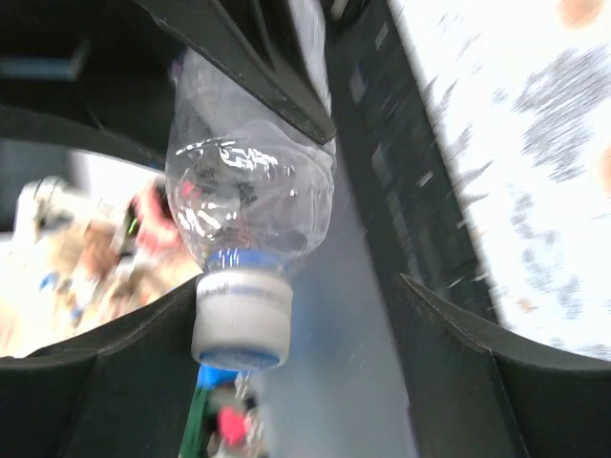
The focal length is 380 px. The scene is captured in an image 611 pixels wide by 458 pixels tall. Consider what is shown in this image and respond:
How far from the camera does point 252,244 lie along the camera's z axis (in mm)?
120

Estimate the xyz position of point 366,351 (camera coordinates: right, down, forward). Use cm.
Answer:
(6.8, 13.3, 42.2)

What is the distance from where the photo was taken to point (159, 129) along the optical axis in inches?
6.43

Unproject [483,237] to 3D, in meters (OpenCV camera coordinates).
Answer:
(0.141, 0.003, 0.296)

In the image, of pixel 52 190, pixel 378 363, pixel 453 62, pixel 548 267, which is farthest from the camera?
pixel 52 190

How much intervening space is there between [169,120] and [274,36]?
6.1 centimetres

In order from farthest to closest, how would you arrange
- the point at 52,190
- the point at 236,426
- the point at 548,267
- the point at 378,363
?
the point at 52,190 → the point at 236,426 → the point at 378,363 → the point at 548,267

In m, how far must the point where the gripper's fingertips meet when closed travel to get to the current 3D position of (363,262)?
0.27

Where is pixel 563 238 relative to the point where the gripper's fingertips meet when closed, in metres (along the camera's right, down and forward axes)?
(0.174, -0.016, 0.100)

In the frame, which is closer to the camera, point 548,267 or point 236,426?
point 548,267

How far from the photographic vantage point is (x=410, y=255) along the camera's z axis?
1.173 feet

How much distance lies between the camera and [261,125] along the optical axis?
13.6 centimetres

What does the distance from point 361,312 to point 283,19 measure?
331mm

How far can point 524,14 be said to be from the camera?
10.08 inches

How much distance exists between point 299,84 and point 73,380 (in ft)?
0.40

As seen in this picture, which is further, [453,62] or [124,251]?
[124,251]

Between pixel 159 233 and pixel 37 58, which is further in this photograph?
pixel 159 233

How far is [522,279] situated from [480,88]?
0.15 meters

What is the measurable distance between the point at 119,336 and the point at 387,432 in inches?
15.73

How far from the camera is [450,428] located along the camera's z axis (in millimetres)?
88

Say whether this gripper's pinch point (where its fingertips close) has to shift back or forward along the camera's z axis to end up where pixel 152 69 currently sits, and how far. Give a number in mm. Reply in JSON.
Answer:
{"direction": "forward", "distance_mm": 22}

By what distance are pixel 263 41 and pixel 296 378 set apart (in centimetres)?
50.7

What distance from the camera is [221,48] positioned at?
0.12 m

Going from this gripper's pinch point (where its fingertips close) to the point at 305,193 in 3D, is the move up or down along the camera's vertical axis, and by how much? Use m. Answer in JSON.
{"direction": "up", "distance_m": 0.034}

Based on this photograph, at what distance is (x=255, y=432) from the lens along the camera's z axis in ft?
2.26

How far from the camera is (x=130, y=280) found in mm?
875

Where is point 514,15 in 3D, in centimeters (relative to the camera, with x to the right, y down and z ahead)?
(14.7, -15.4, 26.2)
